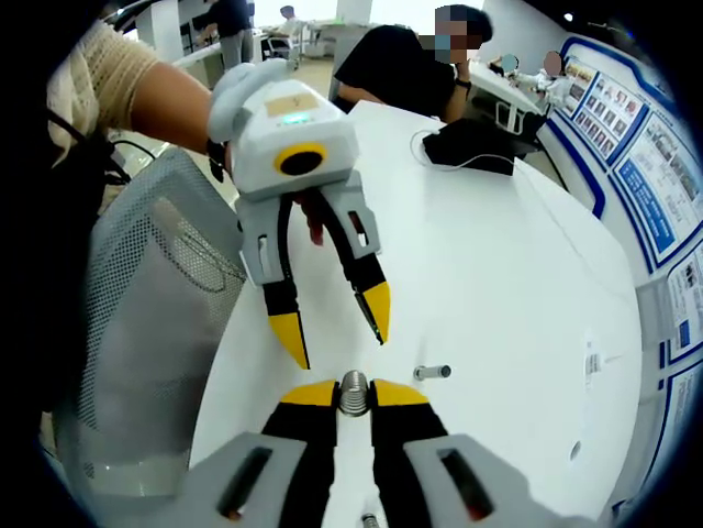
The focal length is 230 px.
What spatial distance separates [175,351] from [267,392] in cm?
13.1

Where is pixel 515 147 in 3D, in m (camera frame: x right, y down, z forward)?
(0.328, -0.254, 0.341)

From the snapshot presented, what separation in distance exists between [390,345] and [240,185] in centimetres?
20.6

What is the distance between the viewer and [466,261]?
0.972ft

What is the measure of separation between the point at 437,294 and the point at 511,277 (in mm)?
139

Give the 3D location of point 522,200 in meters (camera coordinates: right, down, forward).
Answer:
(0.356, -0.151, 0.385)

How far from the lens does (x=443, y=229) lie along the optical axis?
1.035 ft

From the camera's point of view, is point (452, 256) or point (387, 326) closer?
point (387, 326)

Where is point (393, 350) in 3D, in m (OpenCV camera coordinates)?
(0.041, 0.084, 0.236)

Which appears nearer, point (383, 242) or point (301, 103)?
point (301, 103)

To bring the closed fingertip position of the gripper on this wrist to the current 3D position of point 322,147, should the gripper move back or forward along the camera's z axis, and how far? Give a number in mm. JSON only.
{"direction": "back", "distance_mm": 23}

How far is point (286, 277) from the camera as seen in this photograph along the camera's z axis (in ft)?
0.503

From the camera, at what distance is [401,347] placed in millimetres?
238

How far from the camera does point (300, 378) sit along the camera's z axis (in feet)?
0.697

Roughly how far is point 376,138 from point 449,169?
6.14 inches

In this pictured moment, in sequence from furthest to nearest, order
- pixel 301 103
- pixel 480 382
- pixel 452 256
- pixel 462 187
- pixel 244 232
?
pixel 462 187 > pixel 452 256 > pixel 480 382 > pixel 244 232 > pixel 301 103

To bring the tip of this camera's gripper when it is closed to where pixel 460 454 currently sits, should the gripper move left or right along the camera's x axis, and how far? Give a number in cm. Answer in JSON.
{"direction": "right", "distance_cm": 2.6}

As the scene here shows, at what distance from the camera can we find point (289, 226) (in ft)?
0.950

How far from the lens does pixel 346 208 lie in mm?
161

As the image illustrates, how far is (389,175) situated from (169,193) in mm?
314

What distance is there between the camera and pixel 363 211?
0.164 m

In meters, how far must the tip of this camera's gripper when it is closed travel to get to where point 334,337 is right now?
0.113

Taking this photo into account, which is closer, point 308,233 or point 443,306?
point 443,306

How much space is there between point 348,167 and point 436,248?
0.202 meters

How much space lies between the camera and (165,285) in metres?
0.198

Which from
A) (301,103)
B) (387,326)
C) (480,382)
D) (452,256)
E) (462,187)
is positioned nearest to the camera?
(301,103)

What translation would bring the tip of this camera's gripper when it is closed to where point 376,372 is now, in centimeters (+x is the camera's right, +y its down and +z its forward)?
(1.7, 4.2, 9.8)
